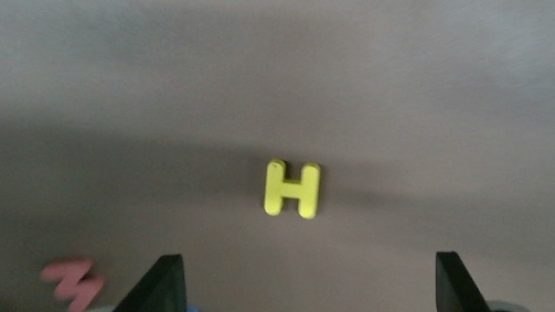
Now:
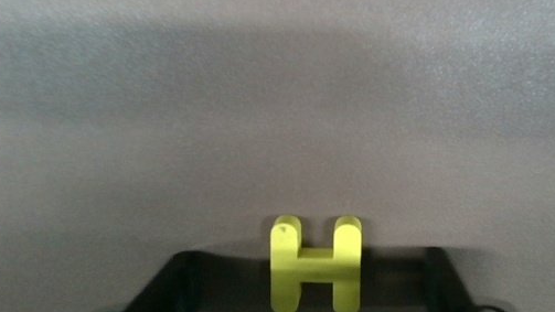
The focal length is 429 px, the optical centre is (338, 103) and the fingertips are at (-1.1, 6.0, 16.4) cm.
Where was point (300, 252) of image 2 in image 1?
[283, 179]
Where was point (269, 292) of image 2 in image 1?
[264, 199]
